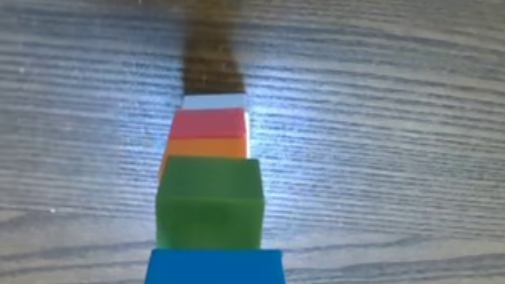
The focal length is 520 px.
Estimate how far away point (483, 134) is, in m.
0.224
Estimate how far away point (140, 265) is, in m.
0.252
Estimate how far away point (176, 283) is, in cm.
9.3
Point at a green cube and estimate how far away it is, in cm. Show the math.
Pixel: (209, 189)
Edges: (156, 202), (263, 202)
Span in the image = 263 - 156 = 107 px
Actual span ≈ 2.6 cm
Distance = focal length * actual span / span in the image = 520 * 2.6 / 107 = 12.6 cm
